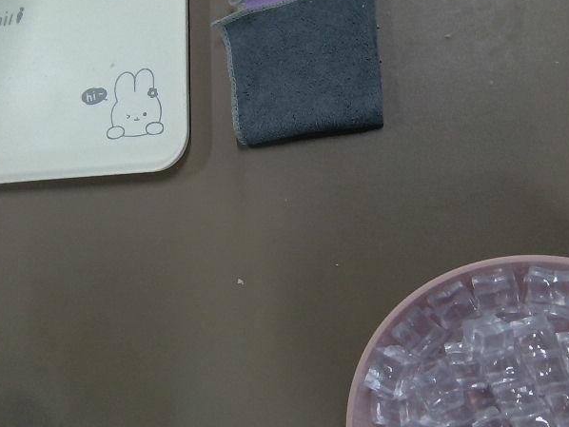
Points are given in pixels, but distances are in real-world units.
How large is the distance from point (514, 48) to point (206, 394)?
1.214ft

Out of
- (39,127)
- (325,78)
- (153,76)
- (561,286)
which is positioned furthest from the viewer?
(39,127)

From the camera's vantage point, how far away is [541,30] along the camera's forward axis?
32.0 cm

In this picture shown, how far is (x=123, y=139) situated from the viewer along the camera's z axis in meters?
0.413

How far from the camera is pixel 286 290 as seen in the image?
363 mm

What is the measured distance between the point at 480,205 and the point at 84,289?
1.169 ft

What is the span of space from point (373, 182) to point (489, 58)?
4.98 inches

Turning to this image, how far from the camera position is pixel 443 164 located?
0.334 m

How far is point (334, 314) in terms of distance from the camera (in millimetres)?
351

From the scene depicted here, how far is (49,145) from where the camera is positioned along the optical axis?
43.7 cm

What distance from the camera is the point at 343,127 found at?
0.351m

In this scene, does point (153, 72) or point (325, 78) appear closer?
point (325, 78)

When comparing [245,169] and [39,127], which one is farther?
[39,127]

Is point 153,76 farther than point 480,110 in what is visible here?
Yes

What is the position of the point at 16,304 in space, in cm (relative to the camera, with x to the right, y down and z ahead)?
(-26.5, 9.0, 43.9)

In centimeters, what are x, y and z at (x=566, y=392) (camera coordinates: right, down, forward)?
(17.0, 10.8, 26.1)

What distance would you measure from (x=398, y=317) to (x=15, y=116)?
1.393 ft

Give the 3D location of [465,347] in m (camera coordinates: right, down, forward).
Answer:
(0.115, 0.086, 0.278)

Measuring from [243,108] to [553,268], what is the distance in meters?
0.253

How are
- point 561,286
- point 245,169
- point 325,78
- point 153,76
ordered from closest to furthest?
point 561,286 → point 325,78 → point 245,169 → point 153,76

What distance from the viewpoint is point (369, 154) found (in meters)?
0.351

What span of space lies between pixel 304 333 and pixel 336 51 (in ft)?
0.751

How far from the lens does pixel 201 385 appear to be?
379mm
